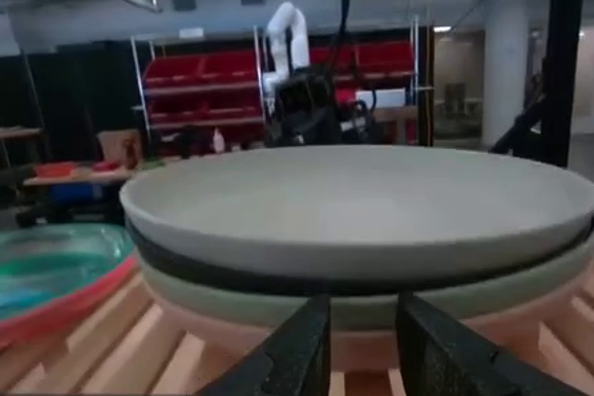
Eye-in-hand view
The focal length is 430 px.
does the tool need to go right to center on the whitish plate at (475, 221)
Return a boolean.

True

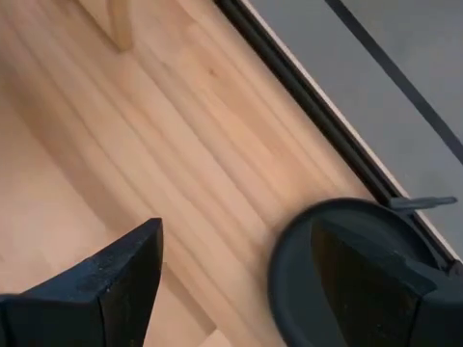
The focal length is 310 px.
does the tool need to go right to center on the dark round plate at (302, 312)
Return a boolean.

True

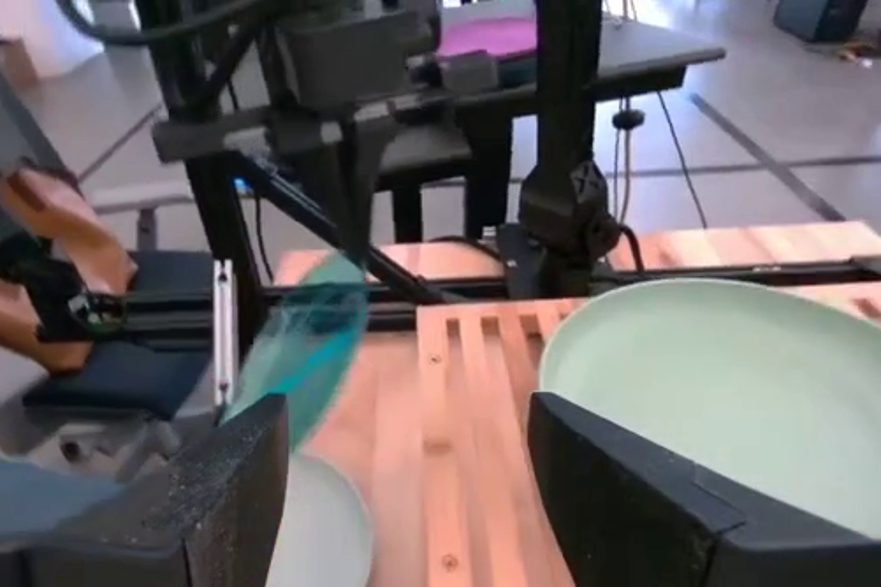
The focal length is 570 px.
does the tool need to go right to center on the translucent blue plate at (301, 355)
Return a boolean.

False

